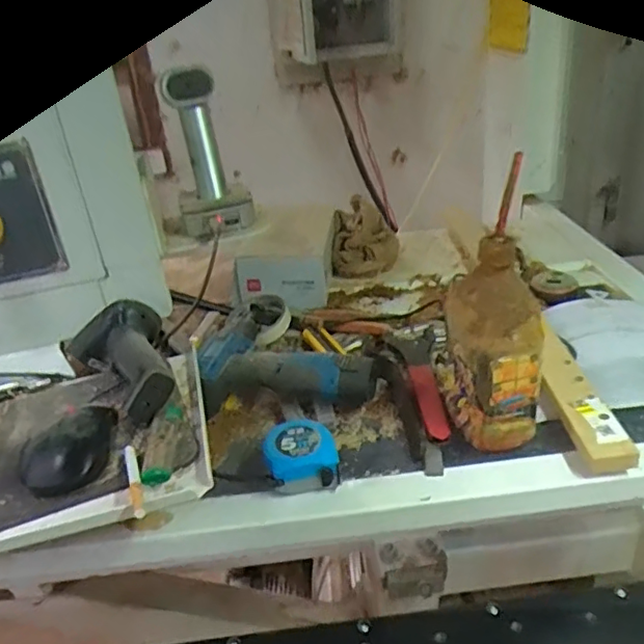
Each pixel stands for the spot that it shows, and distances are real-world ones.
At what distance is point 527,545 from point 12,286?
0.852m

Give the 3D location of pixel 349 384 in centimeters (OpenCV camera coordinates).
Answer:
(2.7, 6.2, 61.8)

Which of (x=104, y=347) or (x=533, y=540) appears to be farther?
(x=533, y=540)

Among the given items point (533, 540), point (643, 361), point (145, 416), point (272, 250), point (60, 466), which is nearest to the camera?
point (60, 466)

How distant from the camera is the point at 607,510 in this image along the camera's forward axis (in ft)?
3.306

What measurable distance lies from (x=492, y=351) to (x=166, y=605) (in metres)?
0.834

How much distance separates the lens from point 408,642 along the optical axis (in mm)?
573

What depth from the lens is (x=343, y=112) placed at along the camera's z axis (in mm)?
2018

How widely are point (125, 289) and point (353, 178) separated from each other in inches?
62.13

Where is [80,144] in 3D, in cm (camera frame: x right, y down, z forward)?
(-21.9, -16.1, 56.7)

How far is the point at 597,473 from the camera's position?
546 mm

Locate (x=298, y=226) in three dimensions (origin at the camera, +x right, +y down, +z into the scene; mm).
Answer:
(-33, -134, 877)

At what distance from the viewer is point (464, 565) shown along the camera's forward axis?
101.1 cm

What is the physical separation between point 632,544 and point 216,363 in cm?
77.5

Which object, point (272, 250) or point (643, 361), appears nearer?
point (643, 361)

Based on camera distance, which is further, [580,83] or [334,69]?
[334,69]

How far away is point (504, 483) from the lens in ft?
1.851

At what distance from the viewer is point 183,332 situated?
2.633 feet

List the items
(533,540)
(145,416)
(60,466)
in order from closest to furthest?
1. (60,466)
2. (145,416)
3. (533,540)

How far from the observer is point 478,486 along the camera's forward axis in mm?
564

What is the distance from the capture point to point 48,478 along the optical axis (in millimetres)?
457

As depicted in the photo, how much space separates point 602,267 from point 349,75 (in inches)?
50.99

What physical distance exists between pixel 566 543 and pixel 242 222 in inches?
30.04
